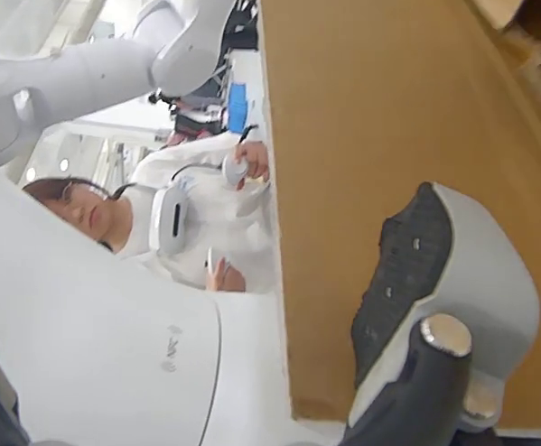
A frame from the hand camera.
### How far apart are pixel (207, 51) and pixel (213, 265) in real space, point to point?
570 millimetres

### What's the distance from my viewpoint to pixel (175, 317)?
372 millimetres

### What is the Euclidean distance between pixel (267, 331) and pixel (219, 322)?
44 millimetres

### what is distance of pixel (197, 65) to the camera
529 millimetres

### Going by depth from the camera, is pixel (267, 331) the nearer one relative to pixel (203, 237)?
Yes

### What's the camera depth reading for pixel (213, 265)?
993 millimetres

### please estimate depth for pixel (207, 51)
519 millimetres

### Could you check if pixel (219, 322) is closer to the camera than 300 millimetres?
No

